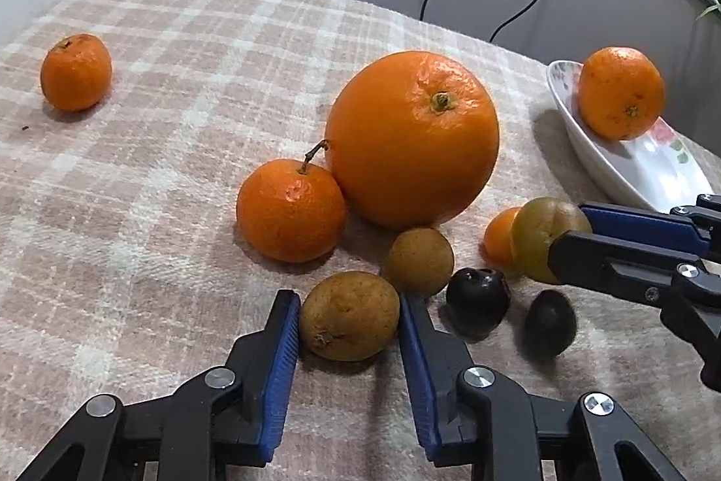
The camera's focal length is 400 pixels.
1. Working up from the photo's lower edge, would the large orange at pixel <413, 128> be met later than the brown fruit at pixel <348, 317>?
Yes
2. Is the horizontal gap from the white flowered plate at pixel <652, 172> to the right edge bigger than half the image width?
No
